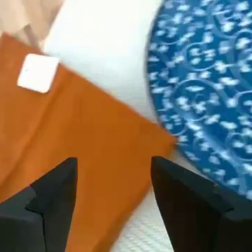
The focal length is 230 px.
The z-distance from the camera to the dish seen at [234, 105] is 17.3 centimetres.
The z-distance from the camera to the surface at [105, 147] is 18.3 centimetres.
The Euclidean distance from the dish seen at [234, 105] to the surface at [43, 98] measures 16.3 centimetres.
